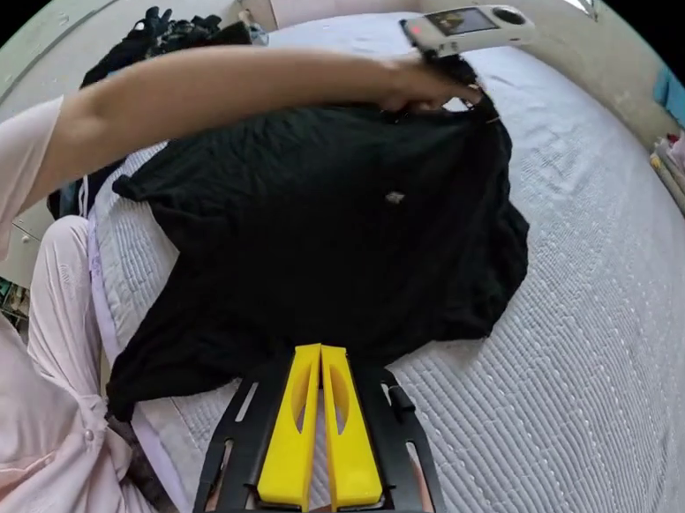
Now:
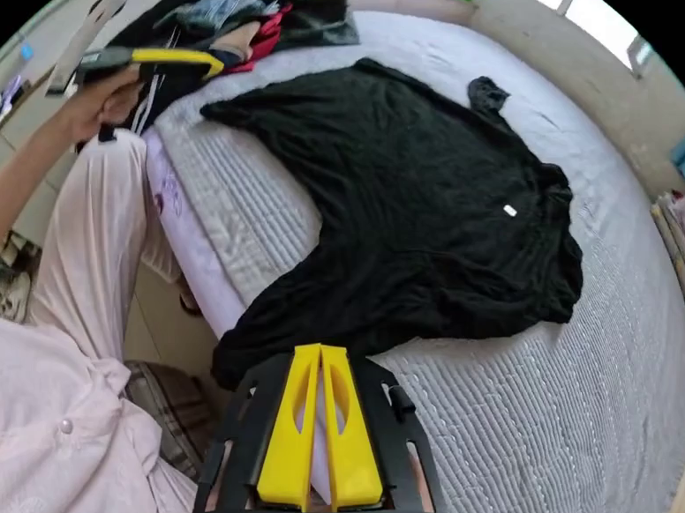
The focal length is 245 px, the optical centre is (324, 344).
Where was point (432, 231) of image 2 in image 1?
[258, 263]
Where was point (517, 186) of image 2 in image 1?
[412, 162]
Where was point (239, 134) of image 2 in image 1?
[135, 206]
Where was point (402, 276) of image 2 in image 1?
[217, 325]
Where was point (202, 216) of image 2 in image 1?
[107, 290]
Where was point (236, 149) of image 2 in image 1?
[131, 222]
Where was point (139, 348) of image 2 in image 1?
hidden
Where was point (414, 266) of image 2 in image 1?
[230, 311]
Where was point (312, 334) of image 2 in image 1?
[145, 390]
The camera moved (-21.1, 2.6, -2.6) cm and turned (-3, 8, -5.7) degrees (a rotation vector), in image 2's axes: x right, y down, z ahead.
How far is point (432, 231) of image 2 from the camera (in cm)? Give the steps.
In image 1: (258, 263)
Lens distortion: too large to triangulate
Depth by eye ≈ 24.6 cm
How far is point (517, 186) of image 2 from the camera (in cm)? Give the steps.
In image 1: (412, 162)
Lens distortion: too large to triangulate
Depth by eye ≈ 27.0 cm
